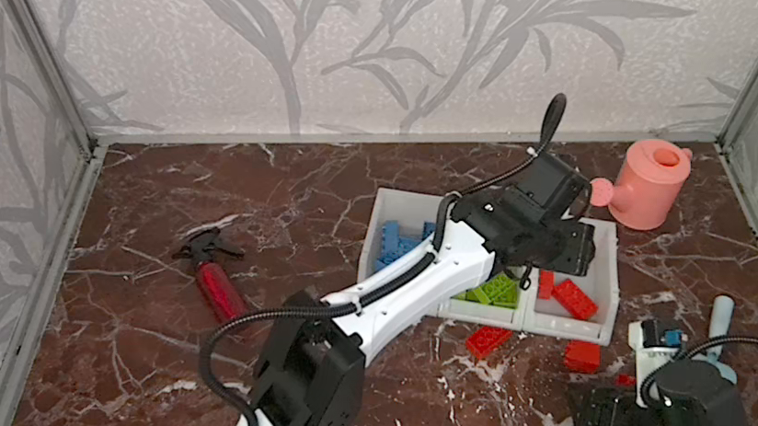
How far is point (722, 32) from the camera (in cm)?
111.1
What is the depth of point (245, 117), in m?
1.24
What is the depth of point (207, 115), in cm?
123.4
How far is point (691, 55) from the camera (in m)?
1.15
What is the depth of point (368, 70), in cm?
116.3
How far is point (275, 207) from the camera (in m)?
1.14
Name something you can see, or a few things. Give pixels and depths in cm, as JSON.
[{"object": "red lego by bin", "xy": [483, 339], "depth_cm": 95.7}, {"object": "pink watering can", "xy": [651, 177], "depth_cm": 102.4}]
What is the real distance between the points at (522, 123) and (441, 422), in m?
0.59
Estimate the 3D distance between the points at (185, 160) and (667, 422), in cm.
88.9
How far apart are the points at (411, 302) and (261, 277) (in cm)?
46.8
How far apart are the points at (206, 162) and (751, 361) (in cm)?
91.8
